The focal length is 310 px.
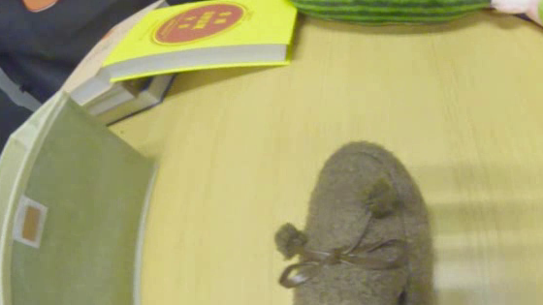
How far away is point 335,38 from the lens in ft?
1.34

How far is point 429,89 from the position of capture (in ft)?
0.93

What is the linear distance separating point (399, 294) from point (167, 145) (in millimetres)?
346

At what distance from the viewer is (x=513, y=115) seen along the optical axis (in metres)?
0.22

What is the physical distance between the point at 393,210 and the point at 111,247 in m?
0.28

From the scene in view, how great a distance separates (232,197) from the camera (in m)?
0.29

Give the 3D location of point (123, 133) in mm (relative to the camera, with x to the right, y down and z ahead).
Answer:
(-257, -50, 487)

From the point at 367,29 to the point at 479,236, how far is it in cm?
35.2

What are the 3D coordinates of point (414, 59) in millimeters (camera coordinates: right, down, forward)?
(153, -132, 323)

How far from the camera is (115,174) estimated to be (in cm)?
32.3

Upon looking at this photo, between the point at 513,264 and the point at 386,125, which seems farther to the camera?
the point at 386,125

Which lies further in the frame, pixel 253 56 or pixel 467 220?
pixel 253 56

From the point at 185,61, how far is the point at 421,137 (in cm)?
31.2

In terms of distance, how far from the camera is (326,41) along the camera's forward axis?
1.345ft

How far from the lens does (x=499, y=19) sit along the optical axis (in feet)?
1.08

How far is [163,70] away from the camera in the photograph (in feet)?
1.31

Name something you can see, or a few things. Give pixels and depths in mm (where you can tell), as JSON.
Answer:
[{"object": "yellow book", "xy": [201, 33], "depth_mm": 398}, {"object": "green storage box", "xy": [70, 246]}, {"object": "brown fuzzy slipper", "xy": [366, 265], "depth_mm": 141}]

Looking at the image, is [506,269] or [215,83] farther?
[215,83]
